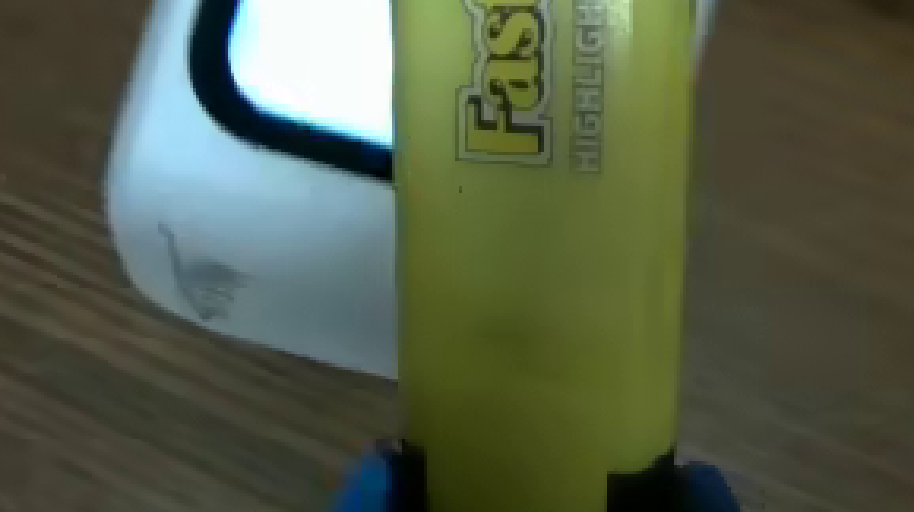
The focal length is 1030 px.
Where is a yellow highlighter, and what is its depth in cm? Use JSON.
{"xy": [539, 55], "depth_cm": 7.9}
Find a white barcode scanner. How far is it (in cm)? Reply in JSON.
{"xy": [267, 197], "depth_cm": 17.3}
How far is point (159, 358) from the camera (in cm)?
20.8
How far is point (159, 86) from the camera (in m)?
0.177
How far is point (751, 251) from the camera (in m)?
0.235
